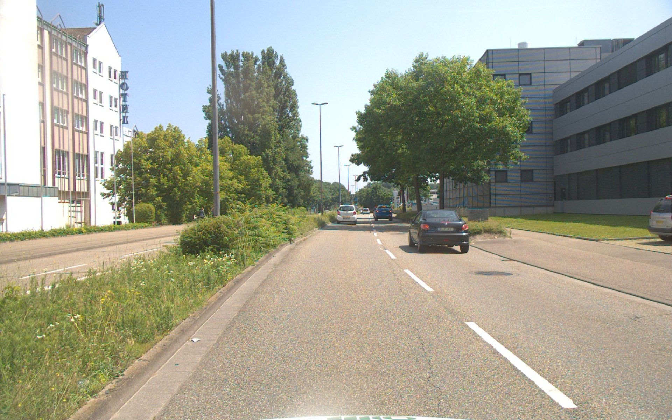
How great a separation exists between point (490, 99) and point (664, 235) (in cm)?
1909

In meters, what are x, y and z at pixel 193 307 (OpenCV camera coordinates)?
(-2.00, 1.30, 7.63)

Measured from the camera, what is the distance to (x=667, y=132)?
3348 centimetres

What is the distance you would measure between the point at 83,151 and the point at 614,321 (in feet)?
176

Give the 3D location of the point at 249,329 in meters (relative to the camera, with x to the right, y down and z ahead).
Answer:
(-1.15, 1.46, 7.08)

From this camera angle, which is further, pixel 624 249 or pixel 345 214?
pixel 345 214

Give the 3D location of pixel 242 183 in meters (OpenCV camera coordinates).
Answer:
(-13.22, -2.93, 75.73)

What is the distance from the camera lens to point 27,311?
6.34 meters

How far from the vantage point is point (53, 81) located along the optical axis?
48.2m

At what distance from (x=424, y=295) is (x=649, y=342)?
13.2ft

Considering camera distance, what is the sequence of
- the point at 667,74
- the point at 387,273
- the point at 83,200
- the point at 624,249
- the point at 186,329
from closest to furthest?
1. the point at 186,329
2. the point at 387,273
3. the point at 624,249
4. the point at 667,74
5. the point at 83,200

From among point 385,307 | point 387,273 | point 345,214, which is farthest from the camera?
point 345,214

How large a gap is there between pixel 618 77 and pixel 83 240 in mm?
36366

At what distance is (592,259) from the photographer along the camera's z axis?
49.6 feet

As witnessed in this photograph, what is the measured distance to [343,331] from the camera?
6.98m

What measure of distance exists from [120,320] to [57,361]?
1988 millimetres

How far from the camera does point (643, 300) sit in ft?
30.7

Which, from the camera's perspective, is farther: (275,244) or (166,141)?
(166,141)

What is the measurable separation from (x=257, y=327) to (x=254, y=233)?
7.17 metres

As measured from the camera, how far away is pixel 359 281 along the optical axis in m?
11.7

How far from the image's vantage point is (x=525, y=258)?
16.4 meters

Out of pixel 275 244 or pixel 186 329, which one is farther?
pixel 275 244

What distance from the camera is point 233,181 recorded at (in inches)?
2780
